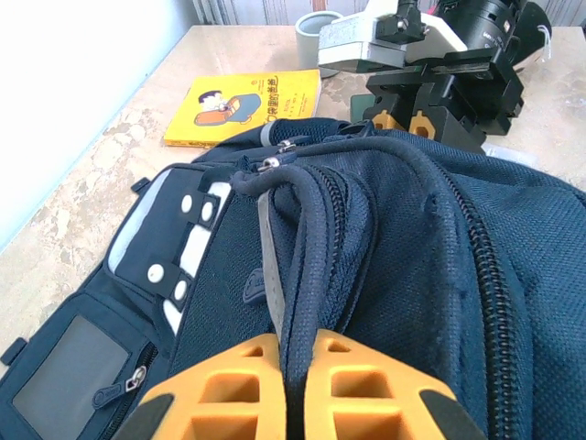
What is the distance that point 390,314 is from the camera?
10.0 centimetres

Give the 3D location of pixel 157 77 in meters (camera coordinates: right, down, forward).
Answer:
(-0.242, -0.256, 0.649)

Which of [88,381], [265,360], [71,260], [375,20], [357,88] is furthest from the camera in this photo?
[357,88]

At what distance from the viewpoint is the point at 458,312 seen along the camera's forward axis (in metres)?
0.086

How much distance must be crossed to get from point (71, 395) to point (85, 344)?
0.127 feet

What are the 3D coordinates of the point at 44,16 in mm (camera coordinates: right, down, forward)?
(-357, -293, 515)

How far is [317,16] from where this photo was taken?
55.0 cm

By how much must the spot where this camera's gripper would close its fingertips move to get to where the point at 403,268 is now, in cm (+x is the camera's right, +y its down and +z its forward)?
(3.2, -2.0, 0.9)

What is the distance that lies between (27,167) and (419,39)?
1.868 ft

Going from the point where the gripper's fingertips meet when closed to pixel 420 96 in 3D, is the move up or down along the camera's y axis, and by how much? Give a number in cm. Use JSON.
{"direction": "up", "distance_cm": 11.0}

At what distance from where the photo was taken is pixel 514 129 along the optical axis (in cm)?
44.9

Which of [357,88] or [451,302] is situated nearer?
[451,302]

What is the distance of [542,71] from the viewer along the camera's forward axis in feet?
1.669

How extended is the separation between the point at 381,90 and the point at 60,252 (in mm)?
414

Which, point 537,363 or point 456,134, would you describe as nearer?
point 537,363

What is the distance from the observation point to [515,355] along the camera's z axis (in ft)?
0.290

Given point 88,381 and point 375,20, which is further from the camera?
point 88,381

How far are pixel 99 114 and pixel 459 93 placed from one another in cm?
61.8

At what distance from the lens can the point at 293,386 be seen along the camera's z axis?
0.068 m

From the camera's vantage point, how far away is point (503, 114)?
0.225 meters

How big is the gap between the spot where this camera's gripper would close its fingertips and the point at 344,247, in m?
0.033

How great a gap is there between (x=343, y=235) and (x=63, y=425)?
287 mm

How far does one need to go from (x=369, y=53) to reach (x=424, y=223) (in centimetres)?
13.2

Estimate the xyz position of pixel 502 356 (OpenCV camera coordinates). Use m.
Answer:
(0.053, 0.035, 0.088)

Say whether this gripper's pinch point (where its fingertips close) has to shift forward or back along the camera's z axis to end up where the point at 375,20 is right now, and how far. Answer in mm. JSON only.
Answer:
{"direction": "forward", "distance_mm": 97}

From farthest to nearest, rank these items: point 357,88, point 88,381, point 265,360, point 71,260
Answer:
point 357,88 > point 71,260 > point 88,381 > point 265,360

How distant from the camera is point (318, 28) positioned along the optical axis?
1.838 ft
